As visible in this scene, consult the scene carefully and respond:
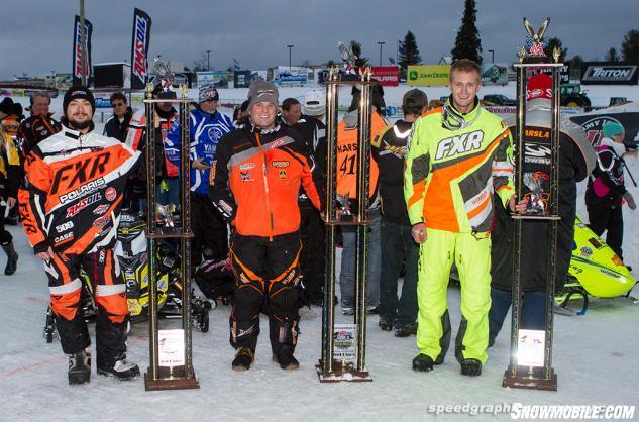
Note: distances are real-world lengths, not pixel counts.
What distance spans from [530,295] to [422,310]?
0.78 meters

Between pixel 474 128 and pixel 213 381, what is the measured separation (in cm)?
220

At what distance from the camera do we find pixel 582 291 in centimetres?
626

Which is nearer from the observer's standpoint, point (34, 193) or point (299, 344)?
point (34, 193)

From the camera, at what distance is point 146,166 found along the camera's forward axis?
4.44m

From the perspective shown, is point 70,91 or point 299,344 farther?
point 299,344

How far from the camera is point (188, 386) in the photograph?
14.3 feet

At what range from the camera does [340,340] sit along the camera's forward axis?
461 centimetres

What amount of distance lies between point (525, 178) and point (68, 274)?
2.78 m

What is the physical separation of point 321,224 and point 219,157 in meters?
2.10

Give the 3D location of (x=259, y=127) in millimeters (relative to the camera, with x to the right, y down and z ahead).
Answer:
(-377, -527, 4715)

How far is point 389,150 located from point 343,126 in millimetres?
584

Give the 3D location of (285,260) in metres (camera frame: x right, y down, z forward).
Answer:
(-0.22, 0.32, 4.71)

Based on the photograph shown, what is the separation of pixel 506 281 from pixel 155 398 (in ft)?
7.77

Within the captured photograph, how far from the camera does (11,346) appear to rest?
17.0 ft

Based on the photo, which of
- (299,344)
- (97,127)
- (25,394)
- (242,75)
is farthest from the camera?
(242,75)

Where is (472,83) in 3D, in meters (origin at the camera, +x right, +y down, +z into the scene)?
(0.93, -0.78, 4.53)

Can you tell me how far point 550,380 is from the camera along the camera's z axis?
14.5ft

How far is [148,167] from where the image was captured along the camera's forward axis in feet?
14.2

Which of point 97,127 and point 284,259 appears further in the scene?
point 97,127

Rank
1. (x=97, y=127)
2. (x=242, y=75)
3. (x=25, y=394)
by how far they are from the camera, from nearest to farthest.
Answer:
(x=25, y=394) → (x=97, y=127) → (x=242, y=75)

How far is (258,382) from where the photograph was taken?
14.8ft

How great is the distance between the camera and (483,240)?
180 inches
